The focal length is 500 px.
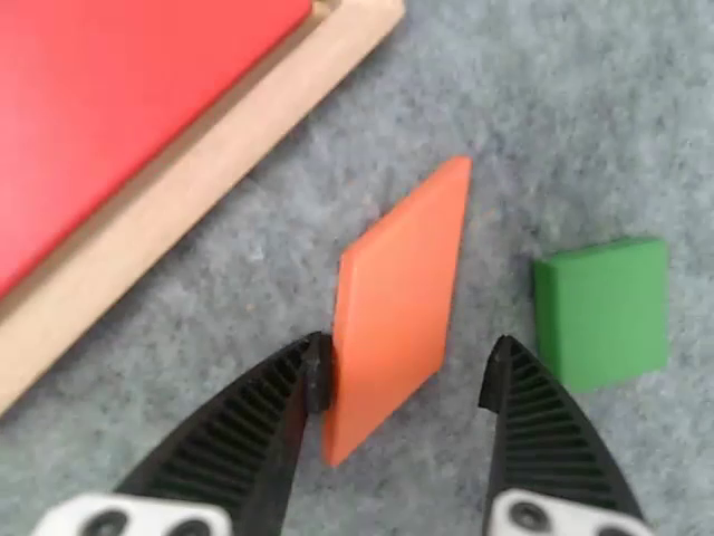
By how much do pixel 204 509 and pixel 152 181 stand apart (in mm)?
59

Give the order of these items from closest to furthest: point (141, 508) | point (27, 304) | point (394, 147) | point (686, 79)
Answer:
point (141, 508), point (27, 304), point (394, 147), point (686, 79)

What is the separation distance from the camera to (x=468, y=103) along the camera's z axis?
11.8 cm

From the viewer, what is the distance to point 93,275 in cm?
9.5

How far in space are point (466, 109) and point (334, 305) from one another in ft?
0.181

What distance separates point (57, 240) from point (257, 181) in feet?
0.126

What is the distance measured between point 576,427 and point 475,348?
4.0 centimetres

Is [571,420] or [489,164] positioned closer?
[571,420]

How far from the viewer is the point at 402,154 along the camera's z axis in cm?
11.5

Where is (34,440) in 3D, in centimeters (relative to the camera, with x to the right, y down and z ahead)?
(-6.8, 3.5, 10.3)

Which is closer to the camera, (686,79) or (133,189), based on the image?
(133,189)

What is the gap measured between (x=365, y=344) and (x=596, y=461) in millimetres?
50

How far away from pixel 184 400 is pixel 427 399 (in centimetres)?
5.8

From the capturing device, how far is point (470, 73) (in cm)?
11.7

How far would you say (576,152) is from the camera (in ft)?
0.422

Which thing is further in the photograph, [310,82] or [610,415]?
[610,415]

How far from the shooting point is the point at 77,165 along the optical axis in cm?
9.0

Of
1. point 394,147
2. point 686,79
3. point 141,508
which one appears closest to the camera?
point 141,508

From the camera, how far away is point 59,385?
0.103m

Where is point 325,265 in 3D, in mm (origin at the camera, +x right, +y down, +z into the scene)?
(-10, -1, 114)

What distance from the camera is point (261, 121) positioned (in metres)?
0.099

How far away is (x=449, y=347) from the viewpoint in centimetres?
12.7

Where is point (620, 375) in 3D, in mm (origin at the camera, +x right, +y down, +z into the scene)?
(67, 28, 133)
